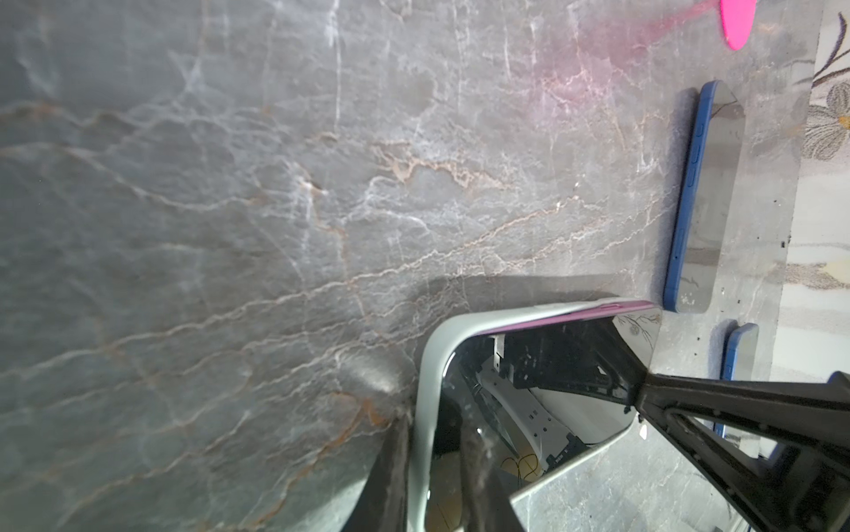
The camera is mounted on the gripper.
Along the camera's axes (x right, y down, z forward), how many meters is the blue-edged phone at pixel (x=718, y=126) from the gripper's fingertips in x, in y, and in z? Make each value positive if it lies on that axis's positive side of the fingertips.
[0.193, -0.137, 0.106]
